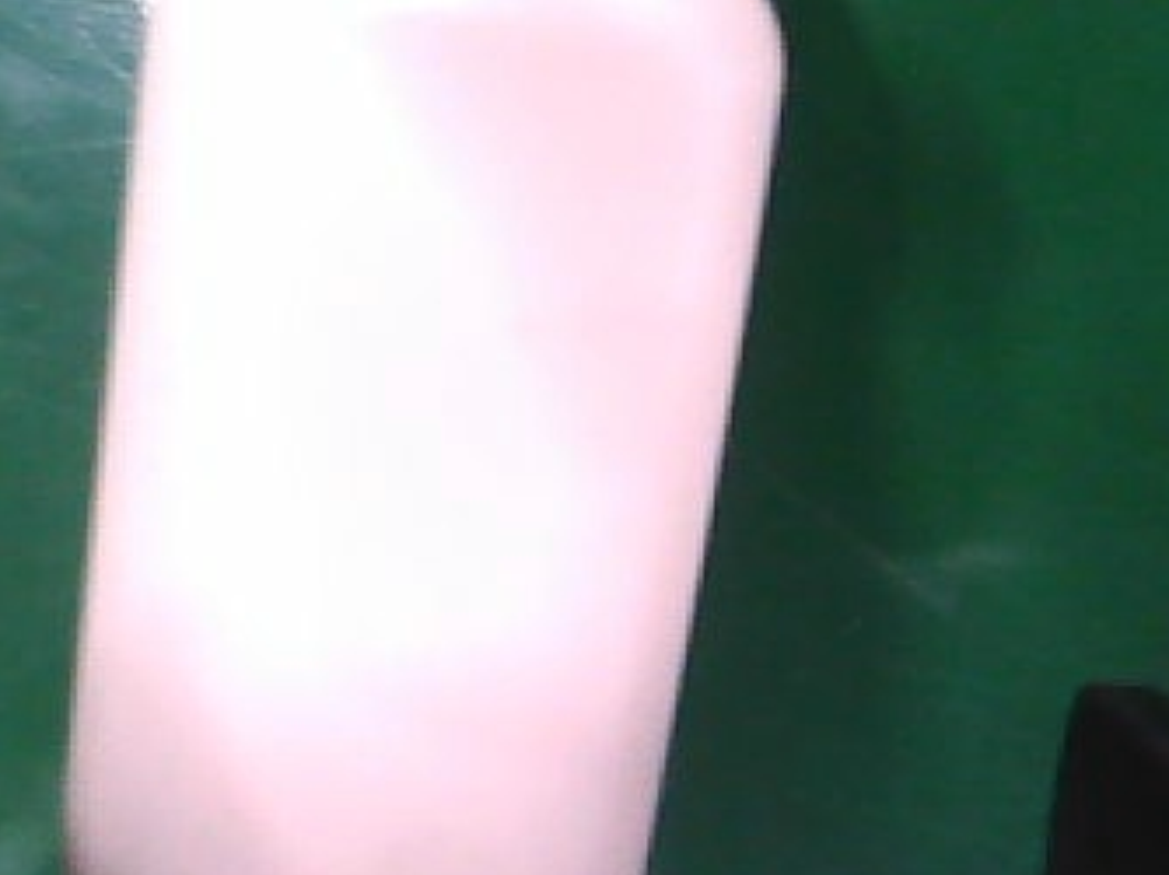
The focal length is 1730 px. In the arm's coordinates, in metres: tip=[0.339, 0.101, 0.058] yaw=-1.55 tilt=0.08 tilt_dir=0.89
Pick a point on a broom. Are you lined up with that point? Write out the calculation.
Broom: at (411, 589)
Going straight down, the gripper lands at: (496, 826)
Offset right in the picture: about -0.006 m
Offset up in the picture: about 0.022 m
Picture right, in the arm's axes = (cos(yaw), sin(yaw)) = (cos(-1.55), sin(-1.55)) = (0.021, -1.000)
Picture up, in the arm's axes = (-sin(yaw), cos(yaw)) = (1.000, 0.021)
Move = offset right * picture right + offset up * picture up = -0.006 * (0.021, -1.000) + 0.022 * (1.000, 0.021) = (0.022, 0.006) m
New position = tip + move = (0.339, 0.101) + (0.022, 0.006) = (0.361, 0.107) m
Distance to move = sqrt(0.022^2 + 0.006^2) = 0.023 m
Lined up (within 0.02 m)? 0.023 >= 0.02, so no
